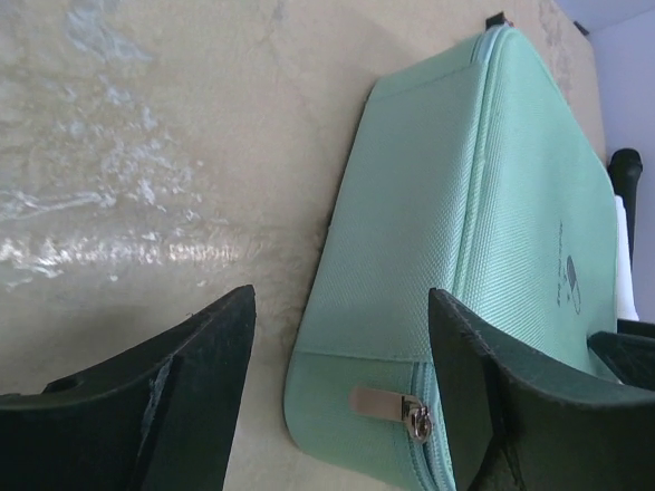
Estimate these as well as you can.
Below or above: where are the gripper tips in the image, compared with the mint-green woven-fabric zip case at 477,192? In the image, the gripper tips are below the mint-green woven-fabric zip case at 477,192.
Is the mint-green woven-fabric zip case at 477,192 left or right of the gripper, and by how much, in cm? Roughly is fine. Roughly 6 centimeters to the right.
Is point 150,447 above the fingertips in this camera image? No.
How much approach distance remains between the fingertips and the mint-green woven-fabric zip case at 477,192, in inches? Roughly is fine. About 2 inches.
